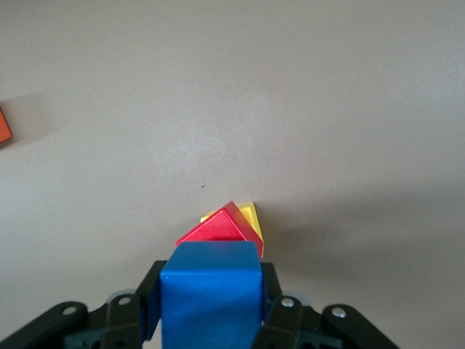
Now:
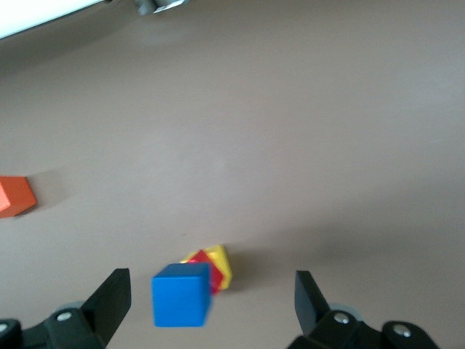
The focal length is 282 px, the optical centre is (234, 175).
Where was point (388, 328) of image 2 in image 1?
on the gripper
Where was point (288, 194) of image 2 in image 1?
[348, 139]
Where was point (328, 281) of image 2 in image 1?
[393, 259]
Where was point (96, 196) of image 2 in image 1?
[89, 131]
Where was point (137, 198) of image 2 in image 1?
[143, 136]
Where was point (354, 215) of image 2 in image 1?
[437, 172]
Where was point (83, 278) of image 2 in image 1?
[68, 236]
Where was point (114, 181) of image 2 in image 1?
[113, 111]
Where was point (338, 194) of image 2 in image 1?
[418, 142]
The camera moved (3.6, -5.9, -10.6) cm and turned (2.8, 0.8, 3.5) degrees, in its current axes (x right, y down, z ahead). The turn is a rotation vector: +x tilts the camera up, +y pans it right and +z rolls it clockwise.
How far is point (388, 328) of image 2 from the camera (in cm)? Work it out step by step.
Match in image 1: it moves with the camera, so can't triangulate
Depth ≈ 9.8 cm
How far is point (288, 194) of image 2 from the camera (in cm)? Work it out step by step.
Match in image 1: (348, 139)
Lens distortion: small
With the camera's turn undone = (348, 139) rotated by (-2.8, -0.8, -3.5) degrees = (341, 146)
Disparity in x = 341 - 288 = 53 px
Pixels from centre = 341 - 234 = 107 px
Depth = (focal length · move right - pixels from centre · move ahead) / disparity = (282 · 3.6 - 107 · (-10.6)) / 53 = (1015.2 - (-1134.2)) / 53 = 2149.4 / 53 = 40.6 cm
